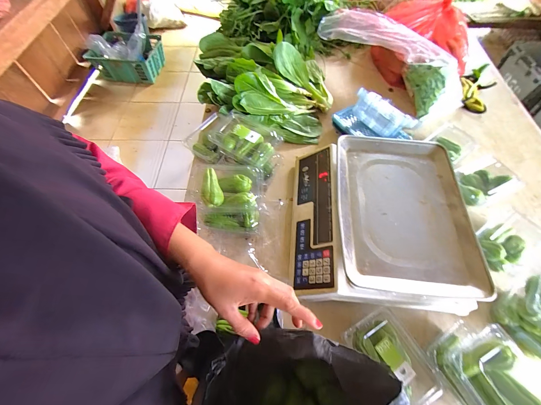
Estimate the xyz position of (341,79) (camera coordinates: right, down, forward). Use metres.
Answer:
(0.251, -0.434, 0.848)

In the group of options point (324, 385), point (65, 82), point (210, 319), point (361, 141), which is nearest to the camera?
point (324, 385)

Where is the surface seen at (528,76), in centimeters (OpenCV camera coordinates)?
(187.8, -92.2, 175.2)

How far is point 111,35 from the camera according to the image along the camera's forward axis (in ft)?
6.195

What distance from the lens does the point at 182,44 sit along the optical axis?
2227 mm

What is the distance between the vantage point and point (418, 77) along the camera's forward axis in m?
0.703

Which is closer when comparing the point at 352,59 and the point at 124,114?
the point at 352,59

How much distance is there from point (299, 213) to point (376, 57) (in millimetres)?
688

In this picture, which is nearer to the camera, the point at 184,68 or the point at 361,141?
the point at 361,141

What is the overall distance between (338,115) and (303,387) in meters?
0.632

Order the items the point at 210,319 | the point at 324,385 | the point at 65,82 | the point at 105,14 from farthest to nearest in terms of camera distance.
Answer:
the point at 105,14, the point at 65,82, the point at 210,319, the point at 324,385

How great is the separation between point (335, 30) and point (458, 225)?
730 millimetres

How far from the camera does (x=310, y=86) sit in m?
0.719

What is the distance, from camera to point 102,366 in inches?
7.38

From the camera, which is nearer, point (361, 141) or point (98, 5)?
point (361, 141)

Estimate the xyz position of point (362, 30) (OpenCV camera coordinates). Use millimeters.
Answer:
(291, -542, 759)

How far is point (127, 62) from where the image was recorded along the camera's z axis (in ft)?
5.808

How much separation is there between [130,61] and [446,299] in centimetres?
226.8

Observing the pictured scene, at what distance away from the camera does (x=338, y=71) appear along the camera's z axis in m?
0.854

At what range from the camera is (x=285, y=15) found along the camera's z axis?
79.5 cm

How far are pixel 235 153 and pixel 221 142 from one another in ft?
0.128

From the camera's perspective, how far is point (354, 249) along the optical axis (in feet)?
1.387

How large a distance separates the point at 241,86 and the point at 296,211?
365mm
